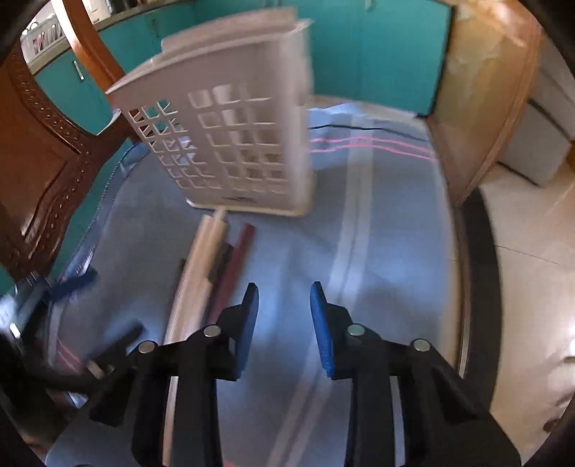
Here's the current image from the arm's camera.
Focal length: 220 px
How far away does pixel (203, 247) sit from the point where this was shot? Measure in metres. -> The image puts pixel (203, 247) at a depth of 0.191 m.
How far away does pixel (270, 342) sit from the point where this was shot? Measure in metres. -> The image puts pixel (270, 342) at a depth of 0.147 m.
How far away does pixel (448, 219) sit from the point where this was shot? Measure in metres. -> The image puts pixel (448, 219) at a depth of 0.160 m.
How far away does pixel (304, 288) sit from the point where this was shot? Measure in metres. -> The image puts pixel (304, 288) at a depth of 0.164 m.
